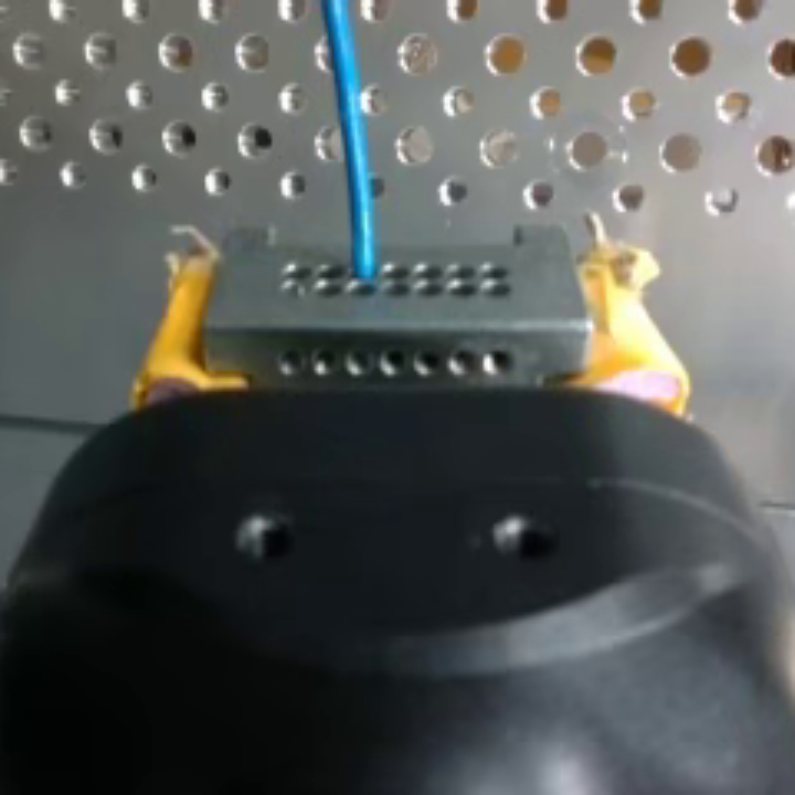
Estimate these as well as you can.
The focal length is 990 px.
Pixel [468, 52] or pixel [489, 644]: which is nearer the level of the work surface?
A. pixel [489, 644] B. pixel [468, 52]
B
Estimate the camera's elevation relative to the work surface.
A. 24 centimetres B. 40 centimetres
A
